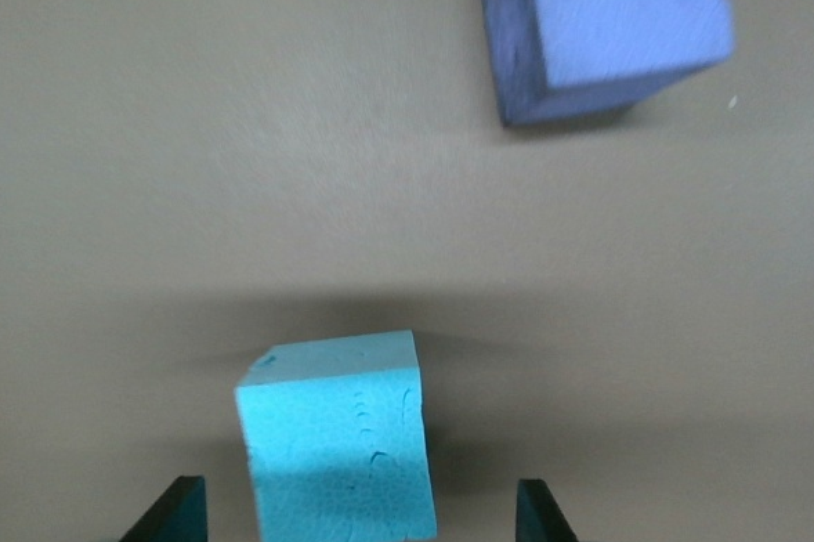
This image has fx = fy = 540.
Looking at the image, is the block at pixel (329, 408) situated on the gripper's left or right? Left for the block at pixel (329, 408).
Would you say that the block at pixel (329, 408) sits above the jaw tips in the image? Yes.
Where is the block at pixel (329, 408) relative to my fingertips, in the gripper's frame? It's 1.1 cm to the left, 2.4 cm up and 0.7 cm forward.
